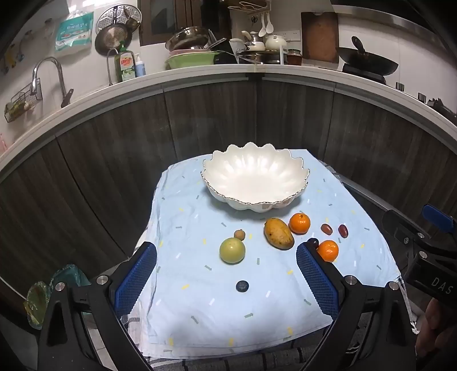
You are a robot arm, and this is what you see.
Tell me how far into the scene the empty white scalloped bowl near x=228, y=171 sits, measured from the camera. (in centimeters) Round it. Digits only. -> 53
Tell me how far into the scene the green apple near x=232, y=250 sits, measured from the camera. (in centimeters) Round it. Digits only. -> 29
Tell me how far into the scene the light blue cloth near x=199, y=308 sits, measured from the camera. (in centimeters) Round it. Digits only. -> 24
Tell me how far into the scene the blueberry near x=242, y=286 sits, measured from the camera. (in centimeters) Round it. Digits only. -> 26
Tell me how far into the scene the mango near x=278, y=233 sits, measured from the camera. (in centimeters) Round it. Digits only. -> 32
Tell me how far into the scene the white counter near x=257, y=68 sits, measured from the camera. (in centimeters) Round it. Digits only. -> 63
